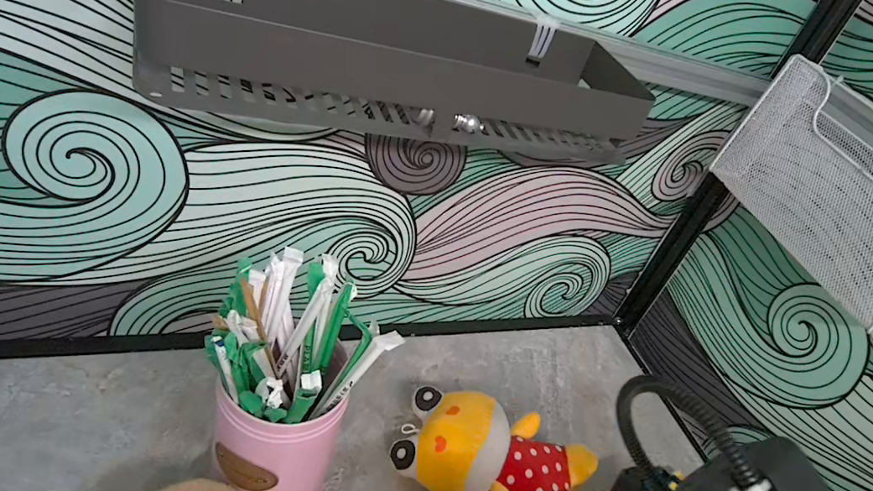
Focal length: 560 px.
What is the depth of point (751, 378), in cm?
79.4
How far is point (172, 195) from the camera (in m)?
0.56
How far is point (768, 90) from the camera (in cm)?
65.9
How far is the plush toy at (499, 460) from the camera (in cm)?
58.8
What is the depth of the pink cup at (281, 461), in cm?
45.0
